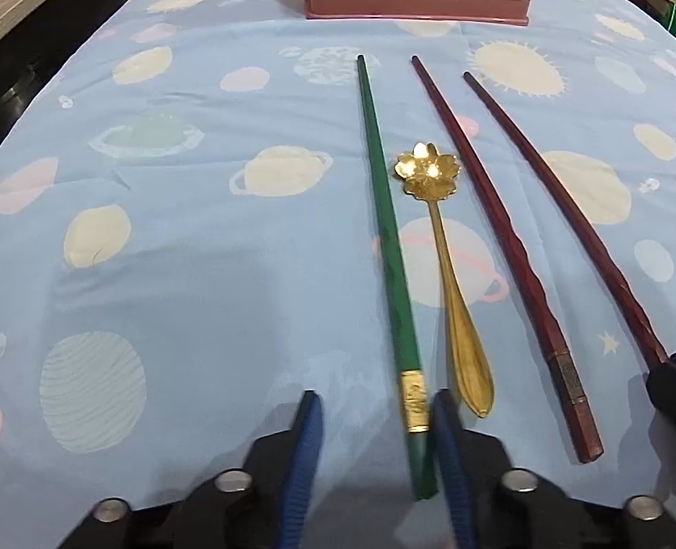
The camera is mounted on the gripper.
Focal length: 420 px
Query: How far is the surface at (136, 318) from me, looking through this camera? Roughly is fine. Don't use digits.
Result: One hundred forty-five millimetres
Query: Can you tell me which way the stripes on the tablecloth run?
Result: It has planets, not stripes.
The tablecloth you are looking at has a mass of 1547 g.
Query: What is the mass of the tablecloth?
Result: The tablecloth has a mass of 1547 g.
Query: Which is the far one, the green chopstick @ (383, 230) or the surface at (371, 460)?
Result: The green chopstick @ (383, 230)
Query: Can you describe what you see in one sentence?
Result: A green chopstick, a gold flower-shaped spoon and two dark red chopsticks lie on a light blue planet-print tablecloth, with gripper fingers at the bottom edge.
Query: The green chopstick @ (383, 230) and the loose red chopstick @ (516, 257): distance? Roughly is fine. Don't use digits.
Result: Fifty-three millimetres
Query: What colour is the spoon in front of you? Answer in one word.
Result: Gold
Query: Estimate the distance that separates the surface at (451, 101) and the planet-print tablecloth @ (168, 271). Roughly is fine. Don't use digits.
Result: One hundred seventy millimetres
